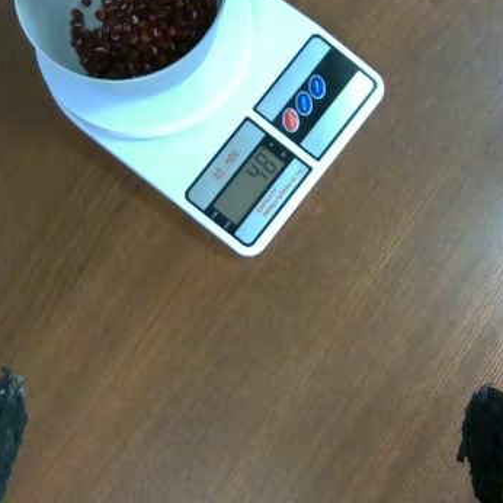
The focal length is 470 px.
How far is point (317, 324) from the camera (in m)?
0.32
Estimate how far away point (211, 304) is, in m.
0.32
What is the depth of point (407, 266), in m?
0.32
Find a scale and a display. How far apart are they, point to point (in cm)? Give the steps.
Scale: pixel (233, 140), depth ≈ 31.1 cm
Display: pixel (253, 180), depth ≈ 31.1 cm
Offset in the image plane ≈ 3.0 cm
Depth offset = 31.1 - 31.1 = 0.0 cm
Straight-line distance = √(offset in the image plane² + depth offset²) = √(3.0² + 0.0²) = 3.0 cm
